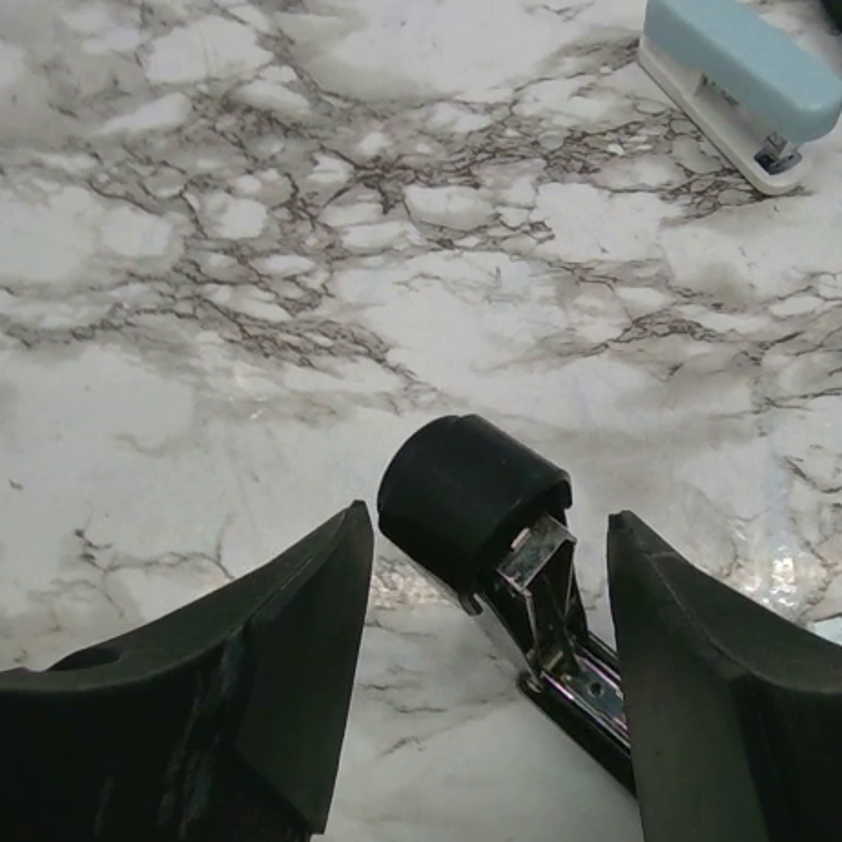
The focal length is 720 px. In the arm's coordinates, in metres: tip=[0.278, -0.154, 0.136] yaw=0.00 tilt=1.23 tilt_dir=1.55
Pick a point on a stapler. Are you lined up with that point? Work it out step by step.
Stapler: pixel (762, 97)
Spot straight below the gripper: (488, 528)
Offset right in the image ≈ 0.110 m
Offset up in the image ≈ 0.198 m
Image right, in the arm's axes = (cos(yaw), sin(yaw)) = (cos(0.00), sin(0.00)) = (1.000, 0.000)
Image up, in the arm's axes = (-sin(yaw), cos(yaw)) = (0.000, 1.000)
Move = offset right × image right + offset up × image up = 0.110 × (1.000, 0.000) + 0.198 × (0.000, 1.000) = (0.110, 0.198) m
Goal = tip + move = (0.278, -0.154) + (0.110, 0.198) = (0.388, 0.044) m
Distance to move = √(0.110² + 0.198²) = 0.227 m
Lined up (within 0.02 m)? 0.227 ≥ 0.02, so no
